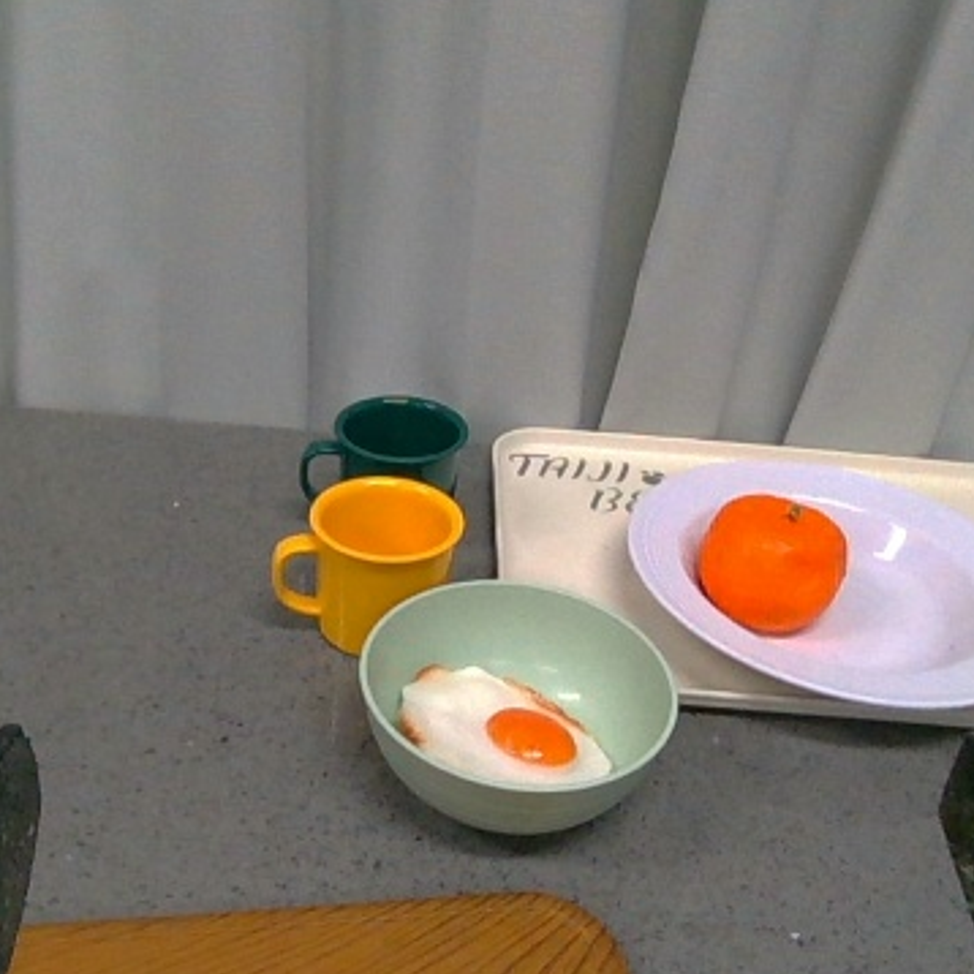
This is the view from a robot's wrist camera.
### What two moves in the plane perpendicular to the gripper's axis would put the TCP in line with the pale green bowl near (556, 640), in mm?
Right: 73 mm, then down: 220 mm.

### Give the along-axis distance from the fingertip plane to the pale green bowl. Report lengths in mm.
350 mm.

